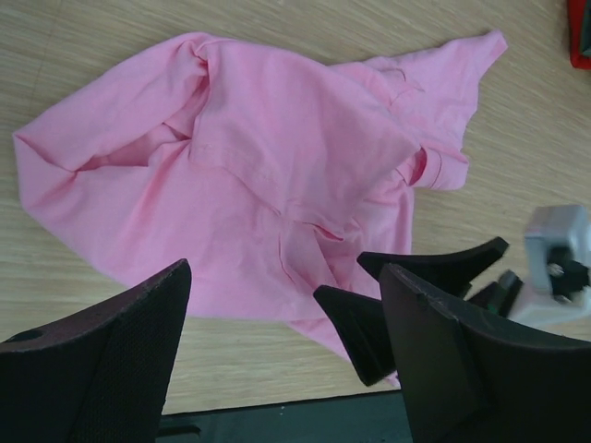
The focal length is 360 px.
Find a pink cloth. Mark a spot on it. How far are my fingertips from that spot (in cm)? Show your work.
Where the fingertips would meet: pixel (288, 268), depth ≈ 14.9 cm
Pink cloth: pixel (261, 163), depth ≈ 28.4 cm
Ahead = object depth - fingertip depth = 28.4 - 14.9 = 13.5 cm
Right of the fingertips ≈ -2.4 cm
Down from the fingertips ≈ -6.5 cm
Straight-line distance = sqrt(ahead^2 + right^2 + down^2) = sqrt(13.5^2 + (-2.4)^2 + (-6.5)^2) = 15.2 cm
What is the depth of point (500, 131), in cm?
47.7
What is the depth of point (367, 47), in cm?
36.6
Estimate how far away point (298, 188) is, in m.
0.322
